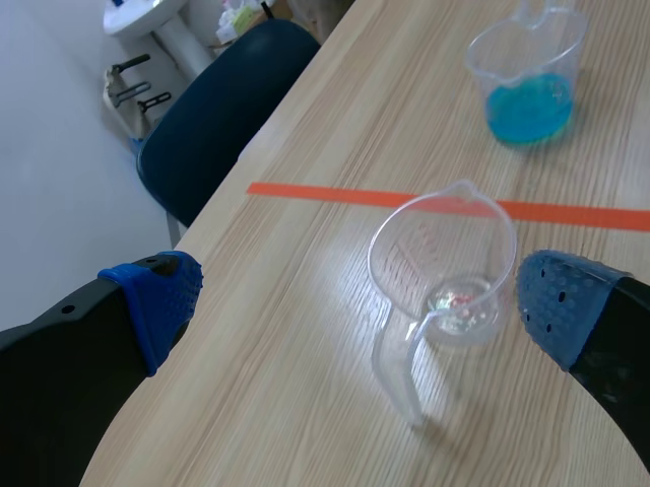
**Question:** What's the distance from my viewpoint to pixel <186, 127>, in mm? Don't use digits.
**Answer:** six hundred forty-five millimetres

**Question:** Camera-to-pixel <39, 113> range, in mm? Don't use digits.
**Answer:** one thousand three hundred ninety-seven millimetres

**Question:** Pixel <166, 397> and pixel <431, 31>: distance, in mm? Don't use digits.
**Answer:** five hundred ninety-five millimetres

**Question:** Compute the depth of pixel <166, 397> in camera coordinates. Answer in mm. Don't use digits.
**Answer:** three hundred ninety-nine millimetres

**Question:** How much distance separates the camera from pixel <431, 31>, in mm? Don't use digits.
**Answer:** five hundred eighty-two millimetres

